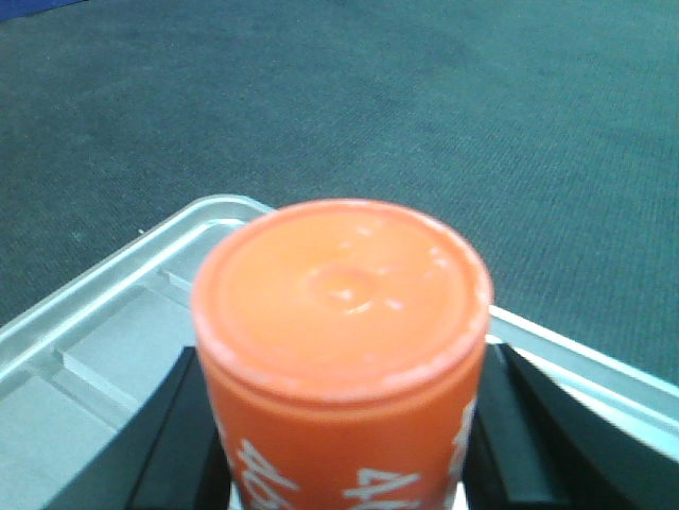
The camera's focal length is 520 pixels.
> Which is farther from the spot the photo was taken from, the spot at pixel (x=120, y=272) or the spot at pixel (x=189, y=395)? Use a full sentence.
From the camera's viewpoint, the farther of the spot at pixel (x=120, y=272) and the spot at pixel (x=189, y=395) is the spot at pixel (x=120, y=272).
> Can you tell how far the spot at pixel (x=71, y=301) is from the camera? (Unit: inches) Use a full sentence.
From the viewpoint of this photo, the spot at pixel (x=71, y=301) is 6.6 inches away.
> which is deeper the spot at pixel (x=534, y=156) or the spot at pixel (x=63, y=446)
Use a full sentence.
From the camera's viewpoint, the farther of the spot at pixel (x=534, y=156) and the spot at pixel (x=63, y=446) is the spot at pixel (x=534, y=156).
